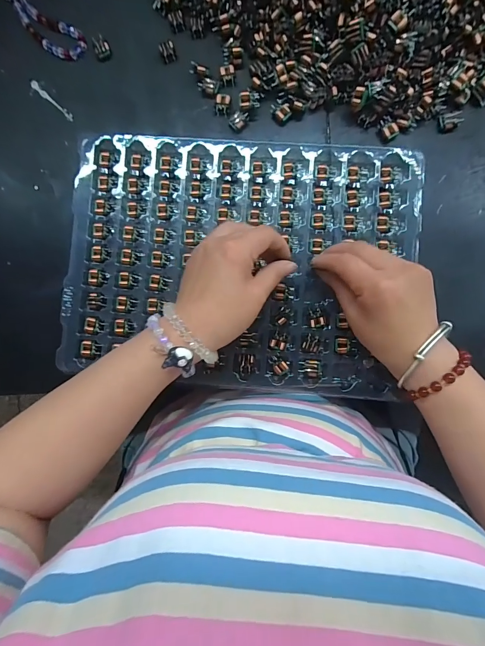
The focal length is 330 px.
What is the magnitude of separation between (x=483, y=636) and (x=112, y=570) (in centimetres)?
14.3

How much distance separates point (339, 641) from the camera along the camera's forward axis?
0.407 feet

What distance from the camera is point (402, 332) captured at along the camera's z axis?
246 mm

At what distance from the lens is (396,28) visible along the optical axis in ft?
0.963

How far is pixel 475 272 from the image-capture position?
318 millimetres

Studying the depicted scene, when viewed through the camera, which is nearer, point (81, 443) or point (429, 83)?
point (81, 443)

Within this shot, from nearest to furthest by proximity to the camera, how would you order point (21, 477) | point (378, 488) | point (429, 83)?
point (378, 488), point (21, 477), point (429, 83)

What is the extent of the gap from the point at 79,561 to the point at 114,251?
26.1 cm

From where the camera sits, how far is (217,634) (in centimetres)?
11.8

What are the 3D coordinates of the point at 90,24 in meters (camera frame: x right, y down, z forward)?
(-0.154, -0.304, 0.335)

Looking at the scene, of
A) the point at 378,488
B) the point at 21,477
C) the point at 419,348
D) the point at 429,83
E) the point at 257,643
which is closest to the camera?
the point at 257,643

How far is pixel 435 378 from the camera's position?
0.253m

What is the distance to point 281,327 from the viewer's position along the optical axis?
1.036 feet

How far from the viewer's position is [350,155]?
0.310 m

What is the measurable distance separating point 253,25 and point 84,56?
17.6 centimetres

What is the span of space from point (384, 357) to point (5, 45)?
1.607ft

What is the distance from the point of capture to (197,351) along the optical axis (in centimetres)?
23.7

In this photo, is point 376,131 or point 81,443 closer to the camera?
point 81,443

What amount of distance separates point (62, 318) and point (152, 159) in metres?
0.179

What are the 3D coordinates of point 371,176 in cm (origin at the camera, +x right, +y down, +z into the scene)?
(12.2, -13.9, 31.1)

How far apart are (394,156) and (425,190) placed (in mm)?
47

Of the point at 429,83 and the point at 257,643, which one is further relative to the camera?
the point at 429,83

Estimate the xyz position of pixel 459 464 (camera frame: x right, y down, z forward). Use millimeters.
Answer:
(174, 114, 264)
